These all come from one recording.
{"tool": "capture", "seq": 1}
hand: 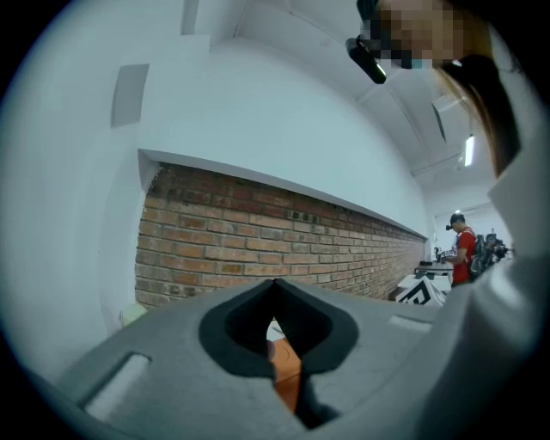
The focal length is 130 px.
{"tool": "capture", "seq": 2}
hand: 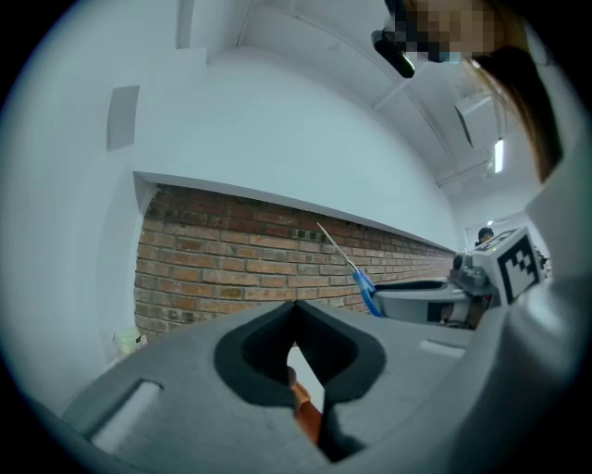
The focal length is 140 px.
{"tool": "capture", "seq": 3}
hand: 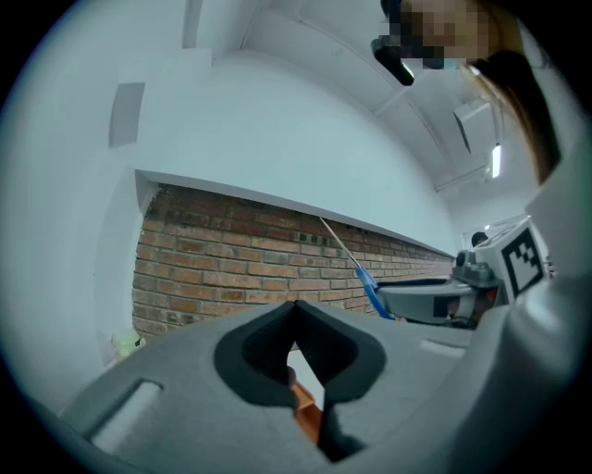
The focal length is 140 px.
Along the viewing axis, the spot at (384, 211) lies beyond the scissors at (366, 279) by 72.6 cm.
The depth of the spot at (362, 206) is 75.0 cm.
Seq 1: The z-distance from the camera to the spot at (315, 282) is 69.6 cm.
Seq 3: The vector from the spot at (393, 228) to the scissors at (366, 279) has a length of 96.4 cm.
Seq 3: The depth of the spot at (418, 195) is 138.7 cm.
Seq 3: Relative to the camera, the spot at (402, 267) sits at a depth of 112.2 cm.
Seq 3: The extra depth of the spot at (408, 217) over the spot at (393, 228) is 18.2 cm.
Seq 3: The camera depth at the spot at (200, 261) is 48.8 cm.
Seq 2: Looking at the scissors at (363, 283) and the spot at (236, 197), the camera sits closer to the scissors at (363, 283).
